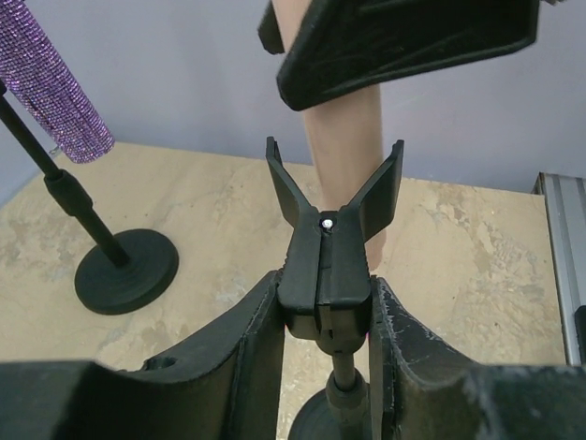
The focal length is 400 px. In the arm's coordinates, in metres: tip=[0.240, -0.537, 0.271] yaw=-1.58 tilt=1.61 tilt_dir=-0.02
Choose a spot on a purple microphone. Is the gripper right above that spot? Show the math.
Purple microphone: at (13, 46)
Where the gripper would land: (327, 284)
Gap right in the image ≈ -0.197 m
Gap up in the image ≈ 0.164 m
Image right, in the arm's axes = (cos(yaw), sin(yaw)) = (cos(-1.58), sin(-1.58)) = (-0.009, -1.000)
Image up, in the arm's axes = (-sin(yaw), cos(yaw)) = (1.000, -0.009)
Move = gap right * image right + gap up * image up = -0.197 * (-0.009, -1.000) + 0.164 * (1.000, -0.009) = (0.166, 0.196) m
Goal = tip + move = (0.240, -0.537) + (0.166, 0.196) = (0.406, -0.341) m
Length of the move = sqrt(0.166^2 + 0.196^2) = 0.257 m
Lined up (within 0.02 m)? 0.257 >= 0.02, so no
